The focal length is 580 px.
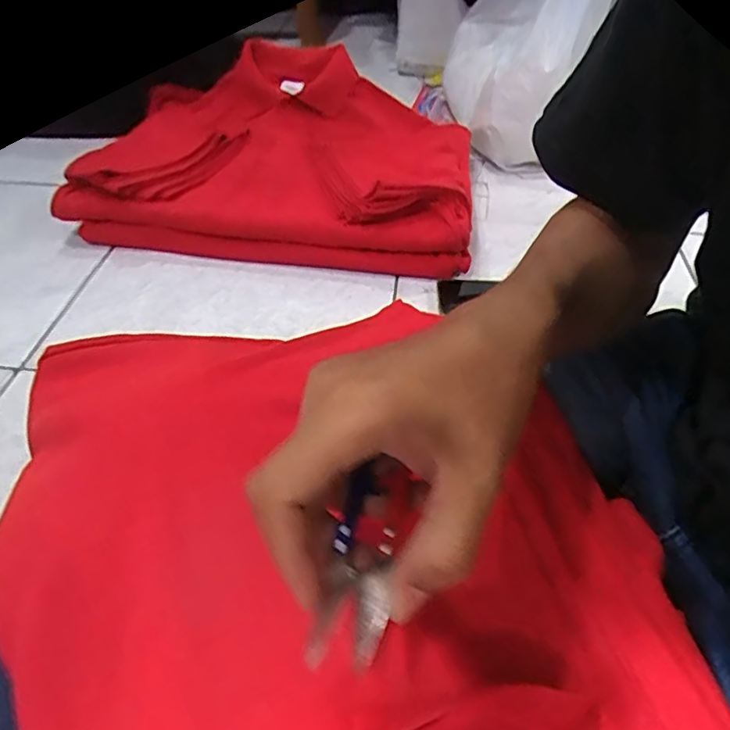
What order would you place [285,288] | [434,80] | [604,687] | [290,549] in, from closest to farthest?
1. [290,549]
2. [604,687]
3. [285,288]
4. [434,80]

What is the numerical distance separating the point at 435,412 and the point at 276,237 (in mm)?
655

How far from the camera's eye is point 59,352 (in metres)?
0.411

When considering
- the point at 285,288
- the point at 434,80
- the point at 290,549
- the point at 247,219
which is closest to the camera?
the point at 290,549

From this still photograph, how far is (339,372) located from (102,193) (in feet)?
1.935

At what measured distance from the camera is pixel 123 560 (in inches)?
11.92

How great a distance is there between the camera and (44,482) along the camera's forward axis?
34.5cm

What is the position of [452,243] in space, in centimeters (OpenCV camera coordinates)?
(11.5, -16.0, 75.6)

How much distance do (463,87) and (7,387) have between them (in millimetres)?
951

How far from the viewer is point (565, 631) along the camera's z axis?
0.265 meters

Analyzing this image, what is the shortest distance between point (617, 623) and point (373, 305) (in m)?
0.550

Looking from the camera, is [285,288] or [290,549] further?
[285,288]

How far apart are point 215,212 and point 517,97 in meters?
0.594

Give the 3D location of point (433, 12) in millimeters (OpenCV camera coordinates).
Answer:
(162, -835, 1366)

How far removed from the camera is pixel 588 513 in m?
0.302

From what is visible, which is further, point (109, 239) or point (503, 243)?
point (503, 243)

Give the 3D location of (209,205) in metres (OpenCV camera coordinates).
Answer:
(-0.223, -0.229, 0.825)

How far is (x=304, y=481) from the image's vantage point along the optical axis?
0.194 meters

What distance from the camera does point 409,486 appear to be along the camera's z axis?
243 mm

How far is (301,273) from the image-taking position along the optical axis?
77.6 cm

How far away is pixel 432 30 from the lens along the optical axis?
1373 millimetres

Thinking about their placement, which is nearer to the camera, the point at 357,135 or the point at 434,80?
the point at 357,135

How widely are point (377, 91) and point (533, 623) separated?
88.3 centimetres
